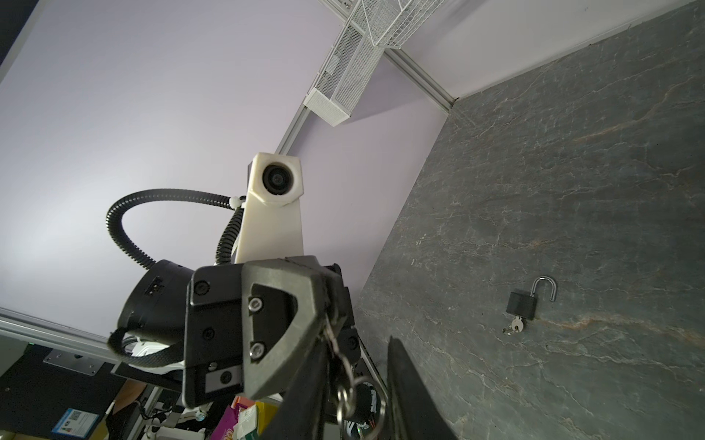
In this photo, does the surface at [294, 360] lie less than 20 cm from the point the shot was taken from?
Yes.
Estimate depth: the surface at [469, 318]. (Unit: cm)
That's 40.5 cm.
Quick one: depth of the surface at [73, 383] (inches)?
Maybe 24.7 in.
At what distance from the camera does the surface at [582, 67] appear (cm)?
Estimated at 43.6 cm.
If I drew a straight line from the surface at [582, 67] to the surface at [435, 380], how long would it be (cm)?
roughly 57.0 cm
